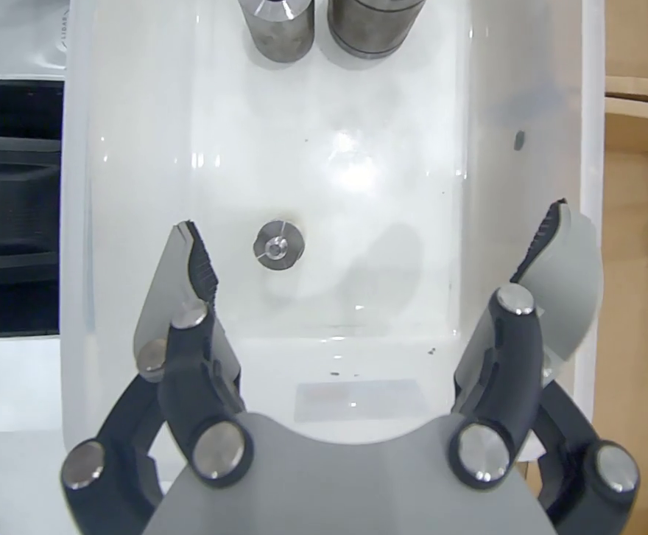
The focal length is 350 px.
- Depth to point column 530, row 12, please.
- Along the camera's viewing axis, point column 530, row 12 is 13.9cm out.
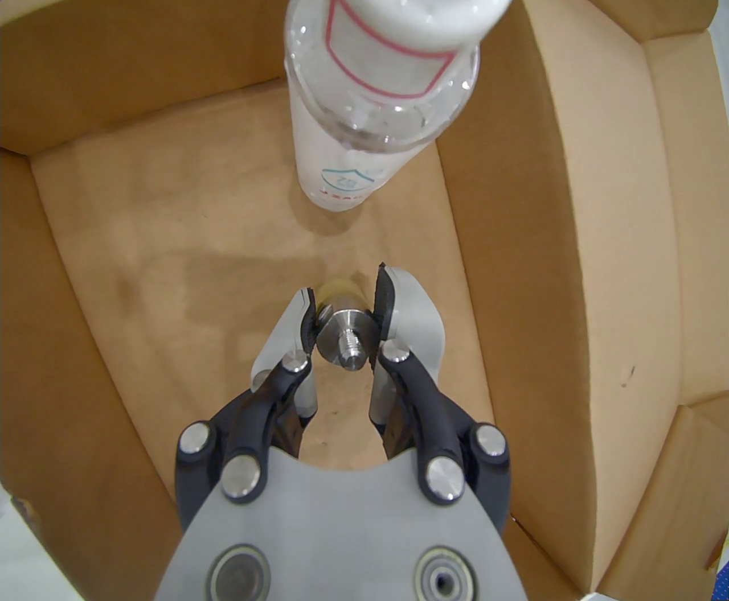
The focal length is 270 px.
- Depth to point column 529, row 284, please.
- Along the camera's viewing axis, point column 529, row 284 is 12.1cm out.
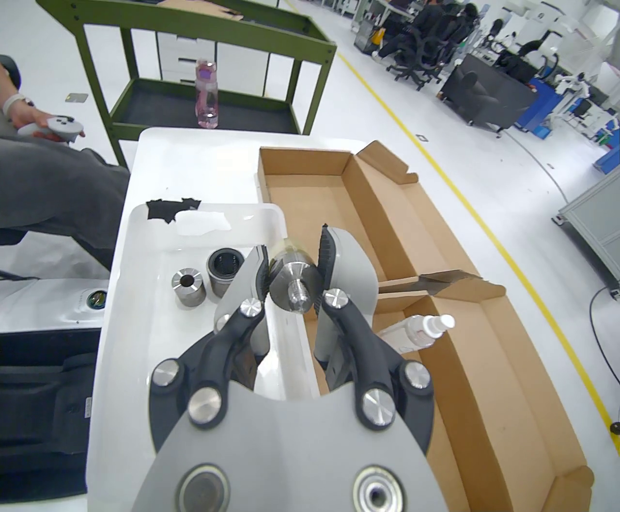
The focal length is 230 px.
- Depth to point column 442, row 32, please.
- Along the camera's viewing axis, point column 442, row 32 is 319.8cm out.
